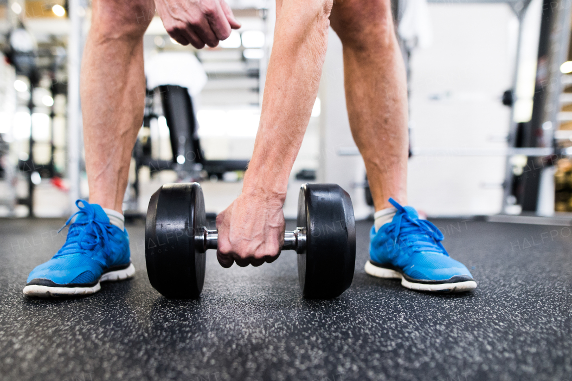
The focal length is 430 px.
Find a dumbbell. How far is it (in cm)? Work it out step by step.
Location: (192, 241)
Edge pixels: (145, 241), (355, 241)
Apparent span = 355 − 145 = 210 px
Physical span ≈ 30.4 cm
Depth = focal length × physical span ÷ apparent span = 430 × 30.4 ÷ 210 = 62.2 cm
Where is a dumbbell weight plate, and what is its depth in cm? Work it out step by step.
Location: (326, 240)
Edge pixels: (325, 185), (326, 298)
Apparent span = √((326 − 325)² + (298 − 185)²) = 113 px
Physical span ≈ 16.4 cm
Depth = focal length × physical span ÷ apparent span = 430 × 16.4 ÷ 113 = 62.4 cm
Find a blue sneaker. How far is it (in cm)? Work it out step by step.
Location: (84, 257)
Edge pixels: (37, 296), (119, 228)
Apparent span = √((119 − 37)² + (296 − 228)²) = 107 px
Physical span ≈ 18.1 cm
Depth = focal length × physical span ÷ apparent span = 430 × 18.1 ÷ 107 = 72.7 cm
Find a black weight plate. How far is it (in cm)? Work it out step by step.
Location: (175, 240)
Edge pixels: (175, 183), (175, 297)
Apparent span = 297 − 183 = 114 px
Physical span ≈ 16.4 cm
Depth = focal length × physical span ÷ apparent span = 430 × 16.4 ÷ 114 = 61.9 cm
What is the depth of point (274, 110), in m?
0.622
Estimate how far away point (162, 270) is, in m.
0.619
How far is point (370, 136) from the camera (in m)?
0.842
